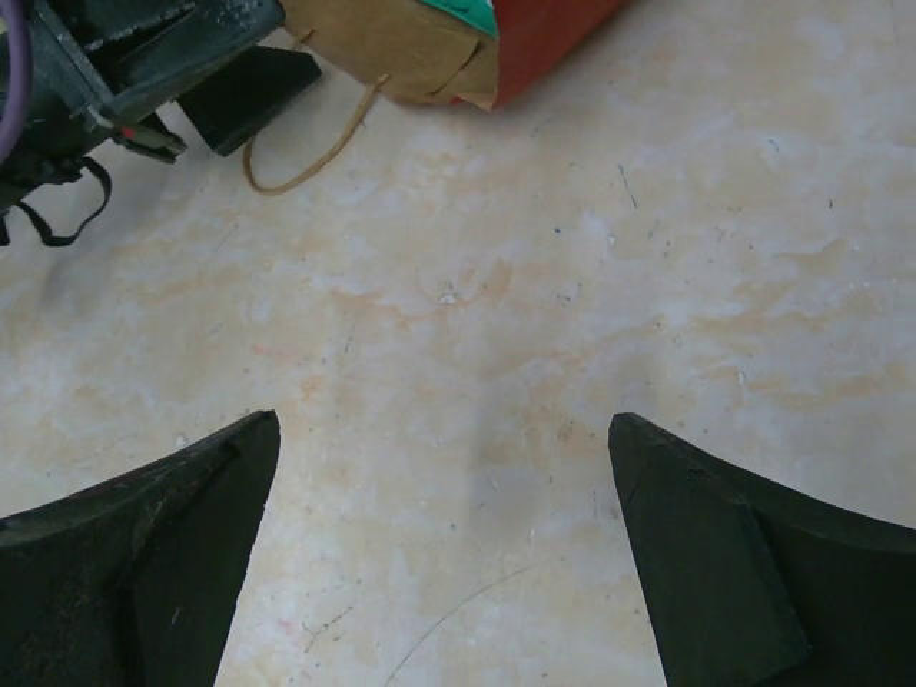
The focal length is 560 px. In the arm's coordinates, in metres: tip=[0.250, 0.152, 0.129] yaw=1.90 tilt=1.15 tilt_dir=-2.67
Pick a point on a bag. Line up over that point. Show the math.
Bag: pixel (434, 57)
Going straight down, the gripper lands at: (522, 454)
Gap right in the picture ≈ -0.037 m
Gap up in the picture ≈ 0.210 m
Picture right, in the arm's axes = (cos(yaw), sin(yaw)) = (cos(1.90), sin(1.90)) = (-0.323, 0.946)
Picture up, in the arm's axes = (-sin(yaw), cos(yaw)) = (-0.946, -0.323)
Move = gap right * picture right + gap up * picture up = -0.037 * (-0.323, 0.946) + 0.210 * (-0.946, -0.323) = (-0.187, -0.103) m
Target = tip + move = (0.250, 0.152) + (-0.187, -0.103) = (0.063, 0.049) m
Distance to move = sqrt((-0.187)^2 + (-0.103)^2) = 0.213 m
Lined up already (within 0.02 m)? 0.213 >= 0.02, so no
